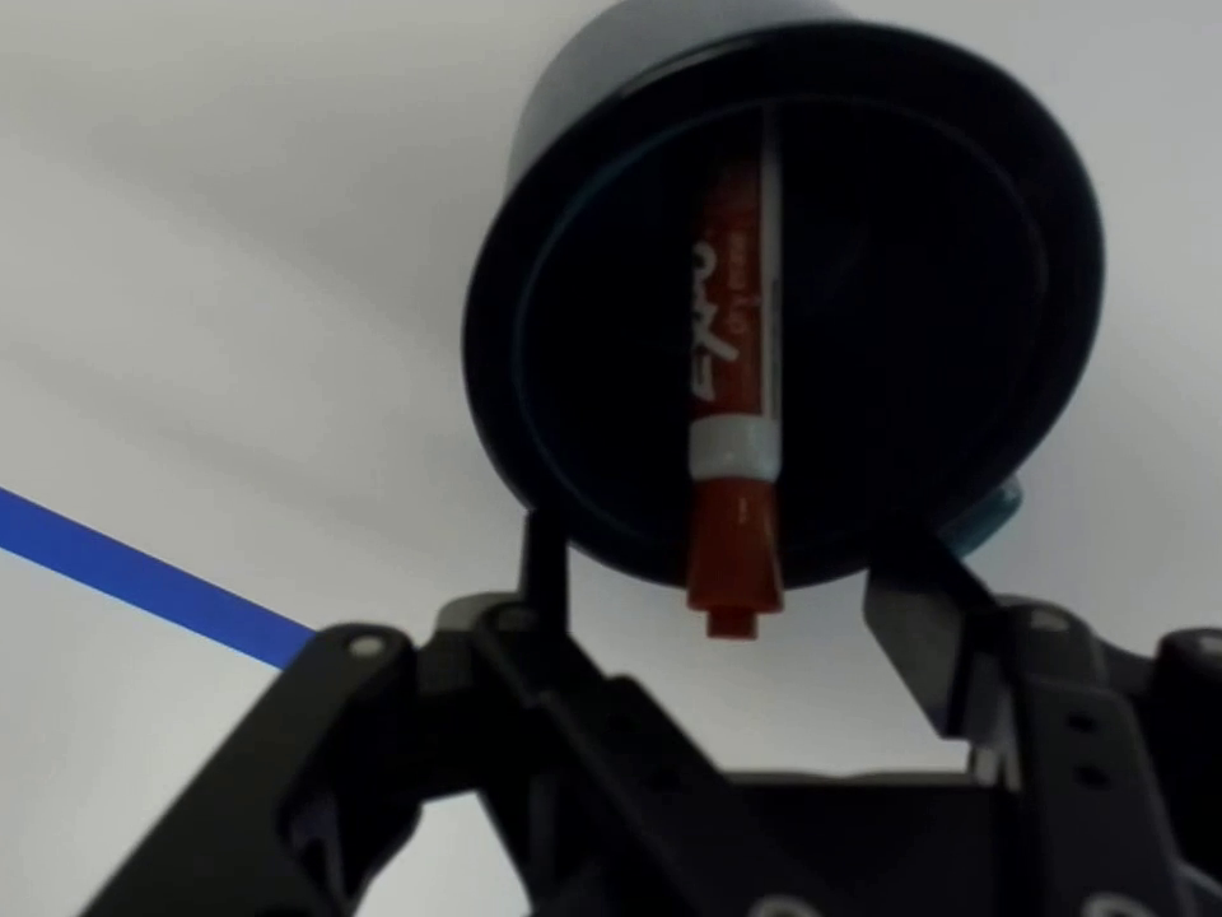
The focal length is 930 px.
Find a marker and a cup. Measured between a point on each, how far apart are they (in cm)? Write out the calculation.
Marker: at (735, 369), depth: about 15.7 cm
Cup: at (1071, 274), depth: about 14.4 cm
Gap in the image plane: about 5.1 cm
Depth gap = 15.7 - 14.4 = 1.3 cm
Straight-line distance = sqrt(gap in the image plane^2 + depth gap^2) = sqrt(5.1^2 + 1.3^2) = 5.3 cm
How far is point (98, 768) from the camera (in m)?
0.351
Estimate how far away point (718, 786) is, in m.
0.086
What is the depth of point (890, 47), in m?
0.131
